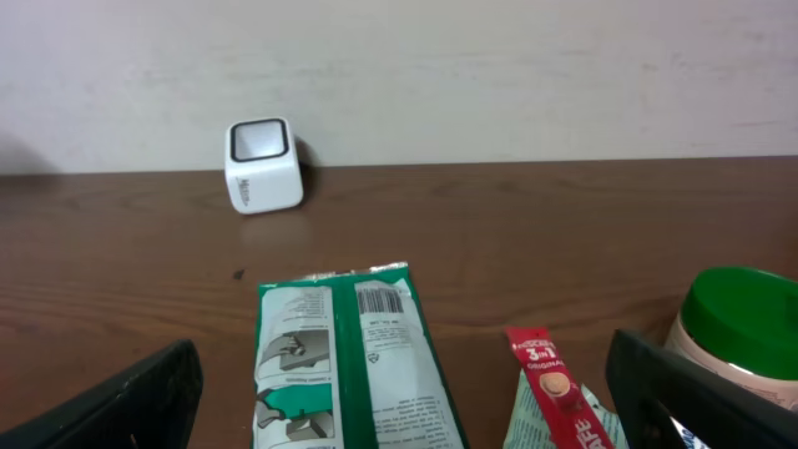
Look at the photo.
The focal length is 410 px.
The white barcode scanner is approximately 86mm in width.
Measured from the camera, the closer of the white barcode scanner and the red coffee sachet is the red coffee sachet.
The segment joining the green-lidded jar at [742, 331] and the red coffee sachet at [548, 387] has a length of 103mm.
